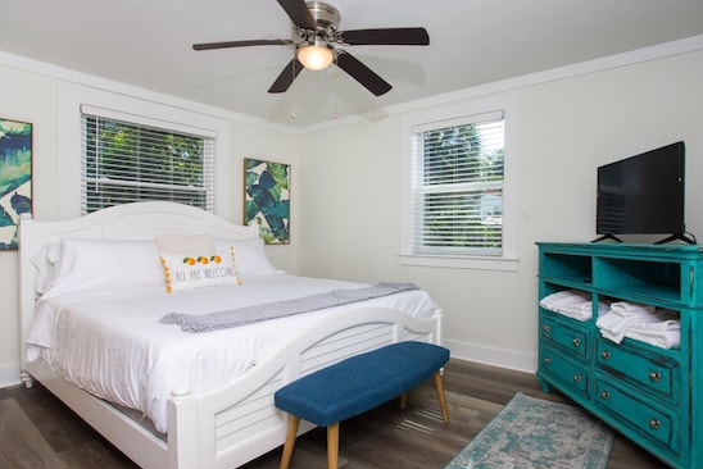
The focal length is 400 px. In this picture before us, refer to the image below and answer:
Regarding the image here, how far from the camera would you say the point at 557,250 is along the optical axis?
8.33 feet

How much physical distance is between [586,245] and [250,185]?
10.6 ft

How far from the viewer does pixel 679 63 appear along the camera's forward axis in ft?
8.19

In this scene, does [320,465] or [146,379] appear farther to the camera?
[320,465]

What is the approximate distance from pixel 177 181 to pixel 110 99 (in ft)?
2.74

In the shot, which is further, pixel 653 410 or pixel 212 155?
pixel 212 155

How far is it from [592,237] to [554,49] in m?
1.33

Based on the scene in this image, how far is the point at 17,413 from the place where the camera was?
2.47m

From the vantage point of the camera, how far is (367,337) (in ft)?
7.74

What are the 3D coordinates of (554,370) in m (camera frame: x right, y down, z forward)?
(1.33, 0.89, 2.54)

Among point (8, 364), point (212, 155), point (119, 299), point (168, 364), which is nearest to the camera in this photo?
point (168, 364)

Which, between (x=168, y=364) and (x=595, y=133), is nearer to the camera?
(x=168, y=364)

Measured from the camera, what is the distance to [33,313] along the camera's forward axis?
285 centimetres

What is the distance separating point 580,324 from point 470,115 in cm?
196

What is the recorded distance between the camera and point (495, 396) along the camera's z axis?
2.63 meters

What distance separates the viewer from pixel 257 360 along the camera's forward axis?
178 centimetres

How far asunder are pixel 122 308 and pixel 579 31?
10.1 ft

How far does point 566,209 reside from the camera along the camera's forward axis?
294cm

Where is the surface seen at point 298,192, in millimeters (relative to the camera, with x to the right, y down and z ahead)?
(-628, -492, 4805)

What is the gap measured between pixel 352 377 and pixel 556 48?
248 centimetres

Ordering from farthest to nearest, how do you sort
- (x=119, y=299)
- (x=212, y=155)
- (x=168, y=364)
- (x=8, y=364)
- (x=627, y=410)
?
(x=212, y=155) → (x=8, y=364) → (x=119, y=299) → (x=627, y=410) → (x=168, y=364)

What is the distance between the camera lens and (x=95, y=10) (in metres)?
2.33

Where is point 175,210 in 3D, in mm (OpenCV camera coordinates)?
(-1544, -205, 3588)
